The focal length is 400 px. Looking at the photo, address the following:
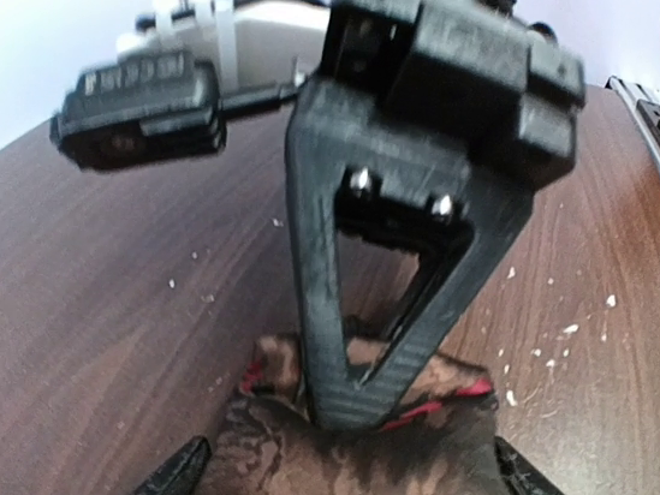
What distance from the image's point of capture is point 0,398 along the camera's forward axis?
14.1 cm

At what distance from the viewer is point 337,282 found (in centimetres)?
9.5

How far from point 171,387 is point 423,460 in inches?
4.33

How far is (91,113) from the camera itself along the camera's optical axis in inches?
3.74

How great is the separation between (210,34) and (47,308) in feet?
0.571

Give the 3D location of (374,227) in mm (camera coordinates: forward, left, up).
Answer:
(120, -13, 6)

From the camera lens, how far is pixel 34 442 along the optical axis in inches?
4.94

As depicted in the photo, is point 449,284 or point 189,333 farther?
point 189,333

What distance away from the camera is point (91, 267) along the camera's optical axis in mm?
208

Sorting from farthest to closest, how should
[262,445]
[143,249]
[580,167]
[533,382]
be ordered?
[580,167], [143,249], [533,382], [262,445]

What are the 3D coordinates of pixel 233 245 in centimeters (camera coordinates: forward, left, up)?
(21.3, 5.1, 0.1)

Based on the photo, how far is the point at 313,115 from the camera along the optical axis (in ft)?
0.298

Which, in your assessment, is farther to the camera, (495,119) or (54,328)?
(54,328)

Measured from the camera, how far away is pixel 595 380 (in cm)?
13.2

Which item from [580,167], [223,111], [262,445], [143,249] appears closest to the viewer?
[262,445]

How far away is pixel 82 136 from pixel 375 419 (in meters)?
0.111

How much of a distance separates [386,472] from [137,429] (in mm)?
106

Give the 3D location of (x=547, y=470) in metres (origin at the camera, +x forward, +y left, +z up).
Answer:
(0.109, -0.073, -0.076)

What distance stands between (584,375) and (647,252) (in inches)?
4.12

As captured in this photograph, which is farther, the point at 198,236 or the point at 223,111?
the point at 198,236

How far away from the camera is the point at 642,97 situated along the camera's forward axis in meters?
0.386

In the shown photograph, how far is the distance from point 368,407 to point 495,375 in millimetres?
73

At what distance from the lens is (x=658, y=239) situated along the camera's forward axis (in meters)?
0.190
